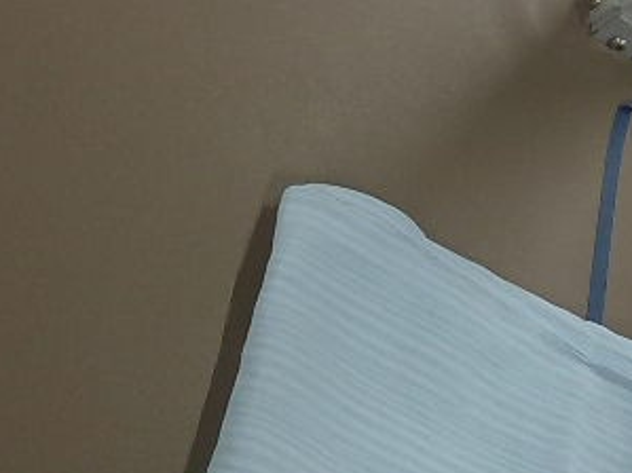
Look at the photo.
What's the depth of pixel (x=516, y=195) in this frame in cm?

46.6 cm

Pixel (x=208, y=423) from pixel (x=404, y=112), distance in cm?

17.2 cm

Tell me the distance from the viewpoint to pixel (x=341, y=210). (in cm)

41.3 cm

camera to pixel (x=586, y=438) distance pls
(in cm)

44.2 cm

what depth is pixel (x=208, y=349) at
(in cm)

36.6 cm

distance camera pixel (x=404, y=112)
(in cm)

44.7 cm

what depth is pixel (x=208, y=423) at
(in cm)

35.8 cm

Estimate the camera's range to pixel (x=626, y=421). (in cm)

45.6 cm

